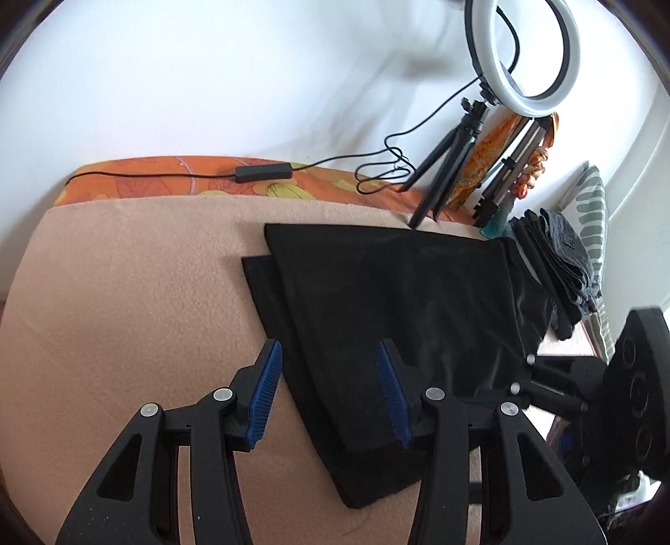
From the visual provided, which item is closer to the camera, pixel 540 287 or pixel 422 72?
pixel 422 72

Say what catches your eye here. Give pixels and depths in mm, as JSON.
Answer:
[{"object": "black pants", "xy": [402, 302], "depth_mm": 239}]

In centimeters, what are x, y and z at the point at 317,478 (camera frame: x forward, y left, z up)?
(12.4, 0.9, -12.3)

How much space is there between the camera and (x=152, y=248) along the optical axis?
0.178 m

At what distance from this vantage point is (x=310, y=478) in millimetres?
124

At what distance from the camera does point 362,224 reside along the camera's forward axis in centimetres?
30.1

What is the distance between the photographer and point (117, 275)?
15.1 centimetres

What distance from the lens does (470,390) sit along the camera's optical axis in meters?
0.201

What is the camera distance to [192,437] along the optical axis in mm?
53

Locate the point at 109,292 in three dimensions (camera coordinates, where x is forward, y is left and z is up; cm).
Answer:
(14.0, 16.6, -1.1)

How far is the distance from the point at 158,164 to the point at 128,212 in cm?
10.1

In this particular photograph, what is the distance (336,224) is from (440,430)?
24.4cm

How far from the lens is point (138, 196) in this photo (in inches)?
8.21

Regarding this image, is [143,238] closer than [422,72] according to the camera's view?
Yes

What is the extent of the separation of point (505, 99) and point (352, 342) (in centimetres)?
34.1

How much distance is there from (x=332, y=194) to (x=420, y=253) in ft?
0.437

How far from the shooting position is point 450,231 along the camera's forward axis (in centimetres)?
39.4

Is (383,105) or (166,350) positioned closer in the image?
(166,350)
